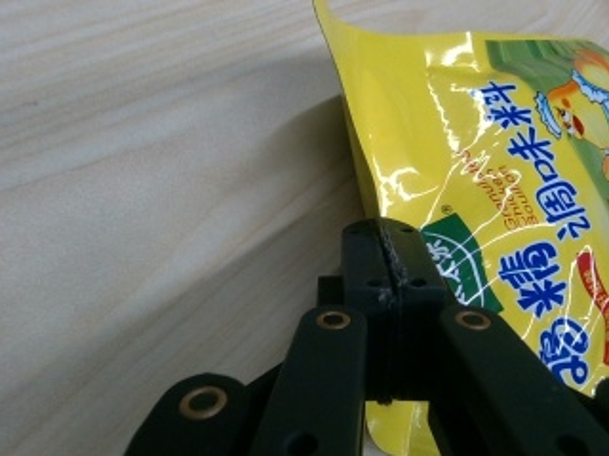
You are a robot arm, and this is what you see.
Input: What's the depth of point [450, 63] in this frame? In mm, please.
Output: 134 mm
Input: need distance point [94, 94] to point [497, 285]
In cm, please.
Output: 12.2 cm
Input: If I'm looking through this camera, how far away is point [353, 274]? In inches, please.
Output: 3.2 in
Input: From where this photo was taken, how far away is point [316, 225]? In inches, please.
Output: 4.8 in
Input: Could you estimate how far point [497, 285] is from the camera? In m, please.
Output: 0.117 m
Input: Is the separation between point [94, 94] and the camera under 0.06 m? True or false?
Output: false
